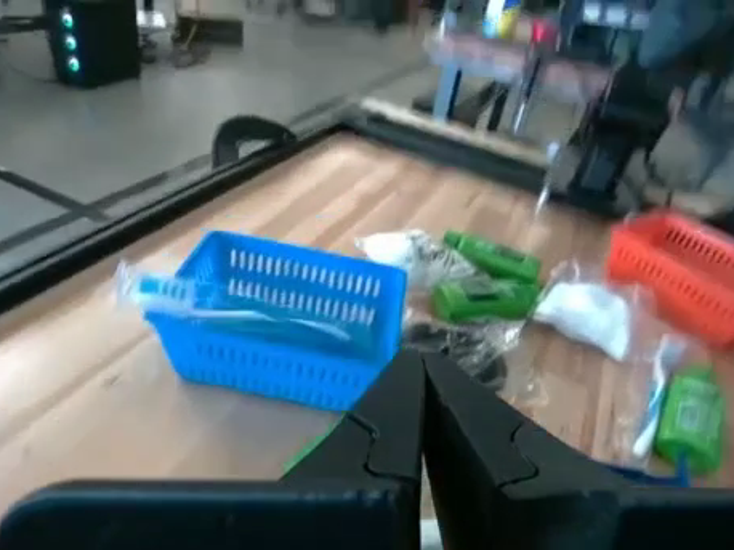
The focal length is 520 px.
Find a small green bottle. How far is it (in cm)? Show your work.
Location: (492, 257)
Endpoints: (444, 242), (538, 274)
Apparent size = √((538 - 444)² + (274 - 242)²) = 99 px
Real size ≈ 9.5 cm
Distance = focal length · real size / apparent size = 520 · 9.5 / 99 = 49.9 cm
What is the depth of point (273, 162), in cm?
64.4
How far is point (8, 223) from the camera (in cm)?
186.0
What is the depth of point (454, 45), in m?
1.596
